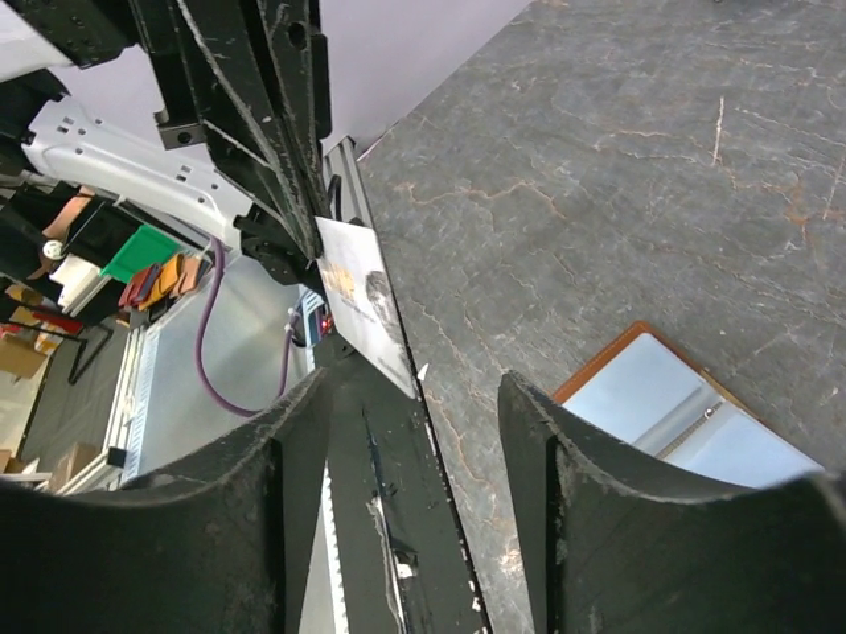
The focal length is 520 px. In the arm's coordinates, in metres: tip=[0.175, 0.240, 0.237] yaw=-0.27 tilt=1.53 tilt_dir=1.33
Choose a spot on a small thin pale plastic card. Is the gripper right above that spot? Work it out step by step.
Small thin pale plastic card: pixel (354, 301)
Spot straight below the gripper: (642, 533)
Offset right in the picture ≈ -0.025 m
Offset up in the picture ≈ 0.040 m
Picture right, in the arm's axes = (cos(yaw), sin(yaw)) = (cos(-0.27), sin(-0.27)) = (0.964, -0.267)
Picture up, in the arm's axes = (-sin(yaw), cos(yaw)) = (0.267, 0.964)
Move = offset right × picture right + offset up × picture up = -0.025 × (0.964, -0.267) + 0.040 × (0.267, 0.964) = (-0.013, 0.045) m
Goal = tip + move = (0.175, 0.240) + (-0.013, 0.045) = (0.162, 0.285) m
Length of the move = √((-0.013)² + 0.045²) = 0.047 m
Lined up (within 0.02 m)? 0.047 ≥ 0.02, so no
